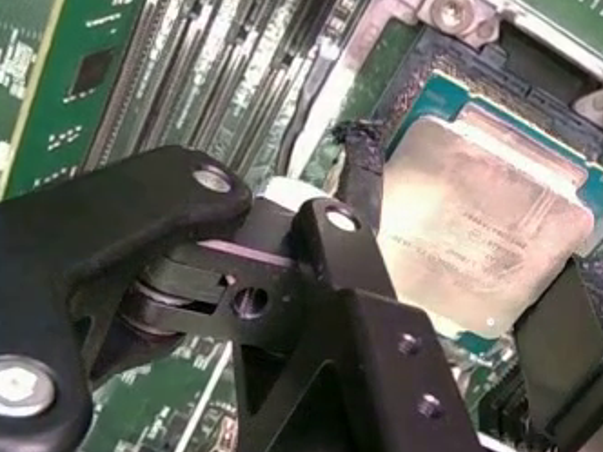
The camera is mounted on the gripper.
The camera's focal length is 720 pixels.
additional distance the cpu at (484, 215) beyond point (95, 329): 5 cm
depth difference (point (189, 405) farther than point (371, 256)): 11 cm
camera-to-point (469, 31) distance: 14 cm
closer to viewer point (516, 80) vs point (22, 273): point (22, 273)
